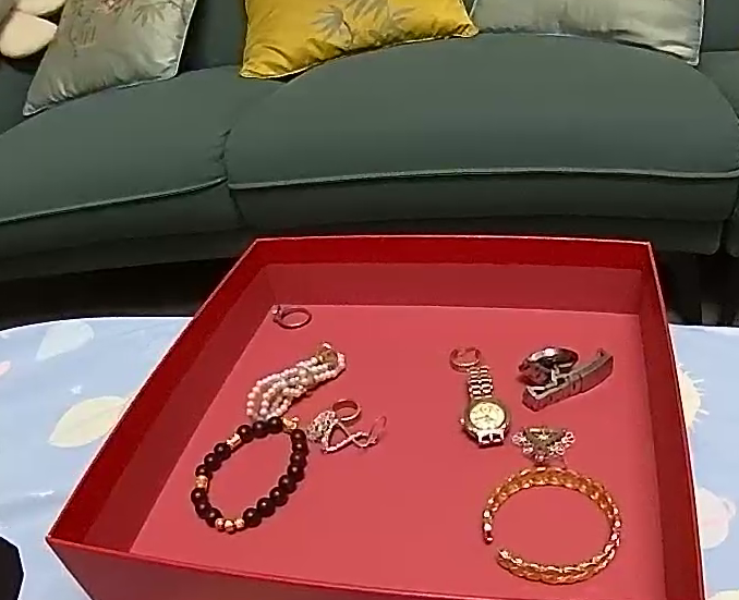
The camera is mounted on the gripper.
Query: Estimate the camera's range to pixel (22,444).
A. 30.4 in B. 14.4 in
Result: B.
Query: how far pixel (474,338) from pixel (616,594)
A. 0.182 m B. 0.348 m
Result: A.
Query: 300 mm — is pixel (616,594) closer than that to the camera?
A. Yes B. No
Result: A.
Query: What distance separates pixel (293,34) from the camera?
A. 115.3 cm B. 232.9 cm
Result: A.
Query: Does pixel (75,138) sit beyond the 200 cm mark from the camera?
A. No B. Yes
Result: A.
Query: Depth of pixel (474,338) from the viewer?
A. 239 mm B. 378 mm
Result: B.
